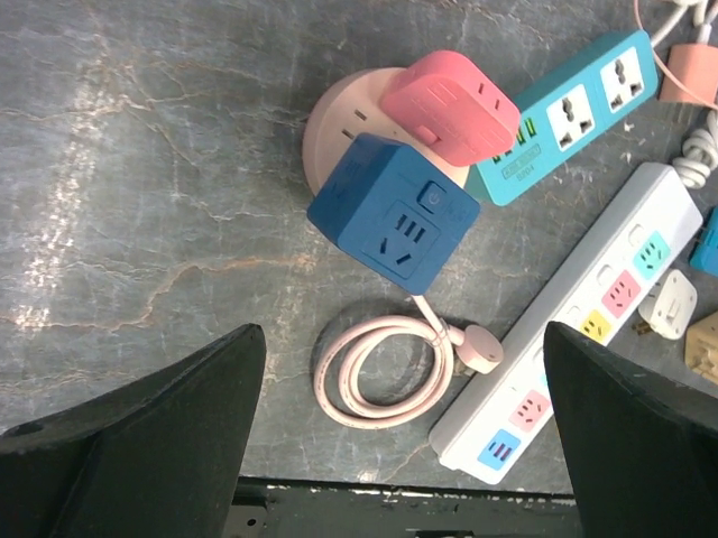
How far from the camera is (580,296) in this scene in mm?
373

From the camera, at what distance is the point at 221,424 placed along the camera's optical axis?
11.7cm

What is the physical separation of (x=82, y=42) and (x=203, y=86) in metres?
0.056

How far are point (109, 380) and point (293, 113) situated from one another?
0.193m

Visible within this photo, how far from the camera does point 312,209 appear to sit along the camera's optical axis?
26.9cm

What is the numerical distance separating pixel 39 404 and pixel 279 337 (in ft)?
0.455

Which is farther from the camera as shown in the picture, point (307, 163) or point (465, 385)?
point (465, 385)

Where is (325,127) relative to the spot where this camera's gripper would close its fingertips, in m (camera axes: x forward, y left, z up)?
(0.120, 0.031, 0.097)

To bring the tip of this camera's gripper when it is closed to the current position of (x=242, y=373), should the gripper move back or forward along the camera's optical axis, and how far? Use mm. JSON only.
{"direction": "back", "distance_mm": 18}

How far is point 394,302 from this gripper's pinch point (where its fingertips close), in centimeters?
20.4

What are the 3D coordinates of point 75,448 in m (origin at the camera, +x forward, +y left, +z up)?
(0.068, 0.037, -0.024)

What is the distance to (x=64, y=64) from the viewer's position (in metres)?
0.248

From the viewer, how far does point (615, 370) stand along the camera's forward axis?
0.317ft

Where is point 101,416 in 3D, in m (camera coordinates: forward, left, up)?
(0.083, 0.042, -0.024)

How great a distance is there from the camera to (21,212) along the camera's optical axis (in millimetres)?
262

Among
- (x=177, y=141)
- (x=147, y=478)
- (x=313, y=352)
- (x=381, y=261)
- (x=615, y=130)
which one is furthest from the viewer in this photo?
(x=615, y=130)

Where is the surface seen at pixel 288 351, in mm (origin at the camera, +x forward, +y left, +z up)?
(338, 47, -56)

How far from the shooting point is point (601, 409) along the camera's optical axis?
0.325 feet

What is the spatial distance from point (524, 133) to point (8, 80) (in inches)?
11.02

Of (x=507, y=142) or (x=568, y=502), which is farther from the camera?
(x=568, y=502)

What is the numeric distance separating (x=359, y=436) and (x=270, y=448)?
0.224 feet

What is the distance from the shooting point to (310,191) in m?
0.307

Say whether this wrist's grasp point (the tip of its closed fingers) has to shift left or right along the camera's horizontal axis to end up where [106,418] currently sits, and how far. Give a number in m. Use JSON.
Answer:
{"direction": "left", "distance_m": 0.054}

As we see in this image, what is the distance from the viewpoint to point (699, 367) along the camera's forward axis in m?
0.479

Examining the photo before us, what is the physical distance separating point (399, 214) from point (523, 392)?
230mm

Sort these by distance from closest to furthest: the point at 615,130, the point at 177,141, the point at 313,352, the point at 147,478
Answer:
the point at 147,478 < the point at 177,141 < the point at 313,352 < the point at 615,130

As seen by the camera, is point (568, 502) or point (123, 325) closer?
point (123, 325)
